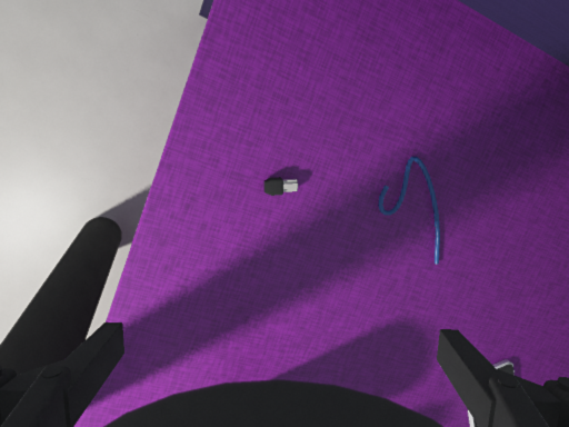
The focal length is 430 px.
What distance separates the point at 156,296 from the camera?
1.407 ft

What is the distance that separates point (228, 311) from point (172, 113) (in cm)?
65.6

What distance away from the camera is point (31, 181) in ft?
3.094

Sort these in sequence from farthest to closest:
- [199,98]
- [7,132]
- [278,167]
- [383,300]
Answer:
[7,132]
[383,300]
[278,167]
[199,98]

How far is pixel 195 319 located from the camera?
446mm

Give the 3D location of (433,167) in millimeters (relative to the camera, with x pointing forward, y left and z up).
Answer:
(472, -166, 51)

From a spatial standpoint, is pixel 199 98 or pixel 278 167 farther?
pixel 278 167

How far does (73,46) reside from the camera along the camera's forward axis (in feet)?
2.951

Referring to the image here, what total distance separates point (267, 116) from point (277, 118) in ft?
0.033

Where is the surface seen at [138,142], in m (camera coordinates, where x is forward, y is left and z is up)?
(0.979, 0.336, 0.162)

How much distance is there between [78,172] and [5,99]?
0.663ft

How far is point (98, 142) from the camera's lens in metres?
0.957

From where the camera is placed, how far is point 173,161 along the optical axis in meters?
0.401

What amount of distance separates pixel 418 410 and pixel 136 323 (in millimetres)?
377

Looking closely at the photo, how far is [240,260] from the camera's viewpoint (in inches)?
17.41

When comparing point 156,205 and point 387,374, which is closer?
point 156,205

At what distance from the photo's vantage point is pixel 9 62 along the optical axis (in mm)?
878
